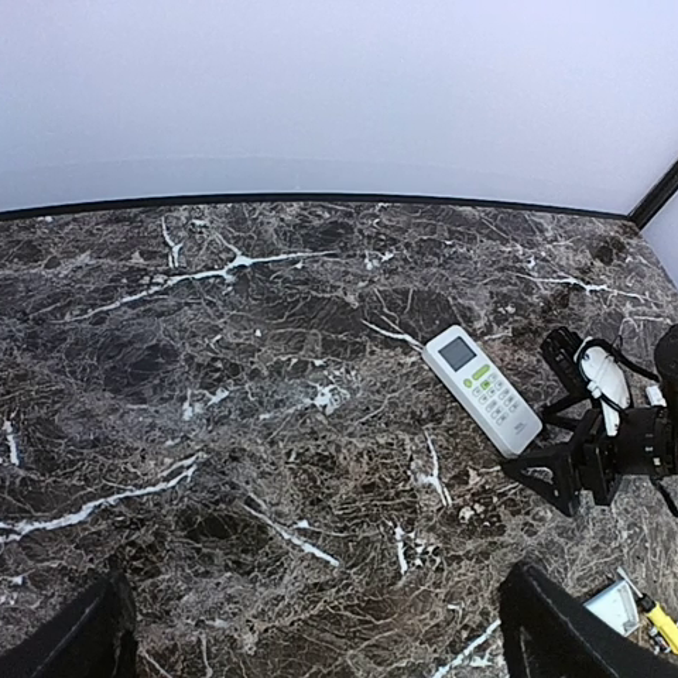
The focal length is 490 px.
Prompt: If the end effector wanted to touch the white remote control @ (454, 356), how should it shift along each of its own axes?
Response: Right: 13.6 centimetres, then down: 11.1 centimetres, then forward: 34.7 centimetres.

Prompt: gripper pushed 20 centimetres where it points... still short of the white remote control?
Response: Yes.

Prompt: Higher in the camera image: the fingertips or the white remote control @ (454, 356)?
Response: The white remote control @ (454, 356).

